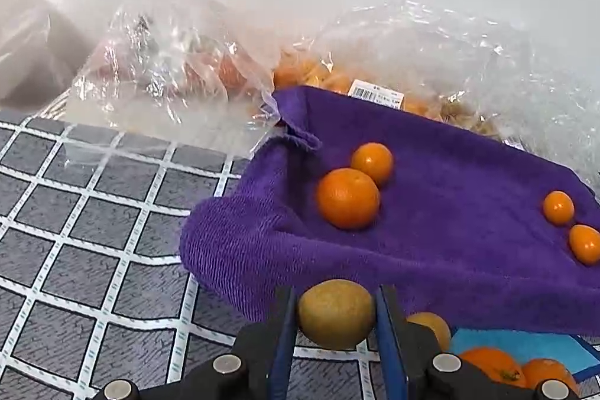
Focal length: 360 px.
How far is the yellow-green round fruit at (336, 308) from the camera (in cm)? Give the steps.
Actual span ≈ 2.3 cm
Endpoints: (336, 279), (336, 350)
Span in pixels = 350 - 279 = 71 px
Depth = focal length × actual span / span in pixels = 360 × 2.3 / 71 = 11.7 cm
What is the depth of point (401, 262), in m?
0.166
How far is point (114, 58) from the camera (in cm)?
24.0
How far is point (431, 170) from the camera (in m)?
0.321
